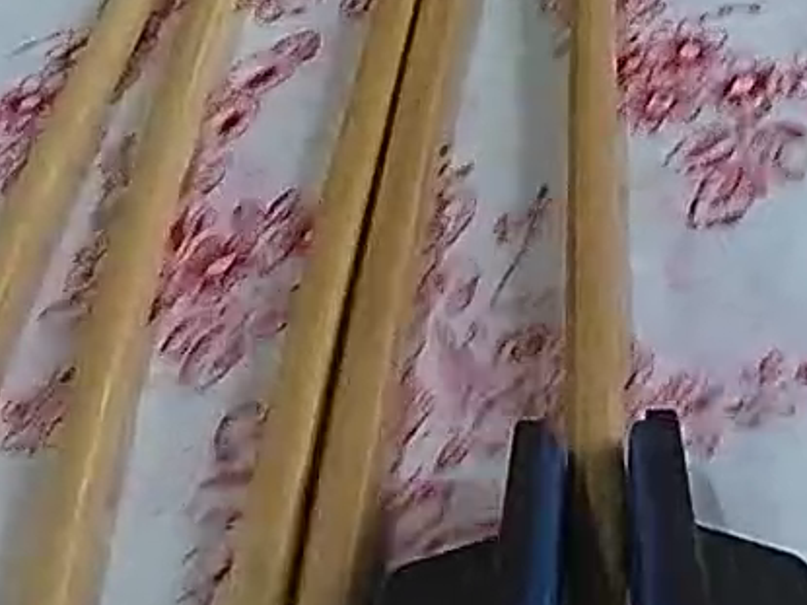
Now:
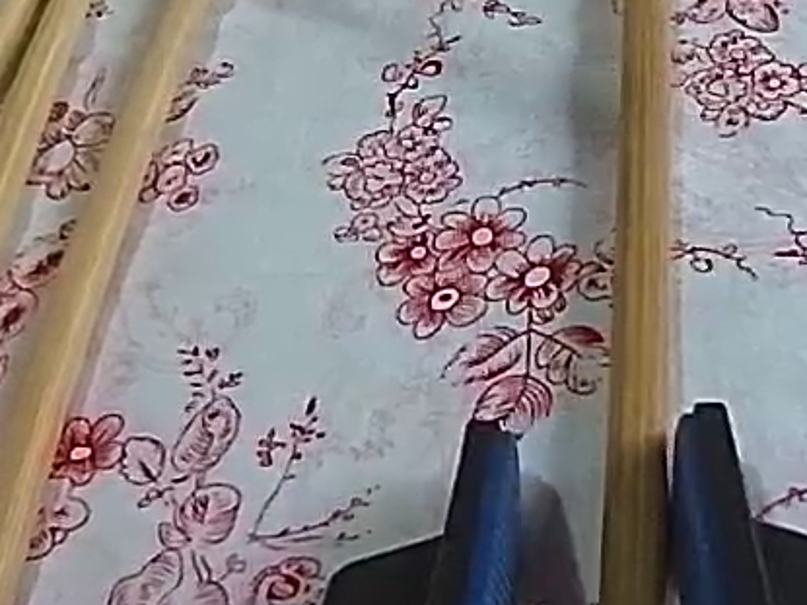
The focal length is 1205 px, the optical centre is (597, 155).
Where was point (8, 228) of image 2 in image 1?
[224, 45]
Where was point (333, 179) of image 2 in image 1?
[545, 3]
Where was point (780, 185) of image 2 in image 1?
out of view
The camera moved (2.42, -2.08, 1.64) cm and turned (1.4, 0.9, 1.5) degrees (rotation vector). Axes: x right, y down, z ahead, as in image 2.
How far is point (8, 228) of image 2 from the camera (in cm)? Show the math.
Match in image 1: (224, 45)
Lens distortion: too large to triangulate
Estimated depth ≈ 15.6 cm
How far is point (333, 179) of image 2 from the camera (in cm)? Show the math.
Match in image 1: (545, 3)
Lens distortion: small
Corrected for the turn = (545, 3) rotated by (-1.4, -0.9, -1.5) degrees = (523, 34)
Shift in x = 523 - 333 = 190 px
Pixels from centre = 523 - 597 = -74 px
Depth = (focal length * move right - pixels from centre * move ahead) / shift = (1205 * 2.42 - (-74) * 1.64) / 190 = (2916.1 - (-121.36)) / 190 = 3037.46 / 190 = 16.0 cm
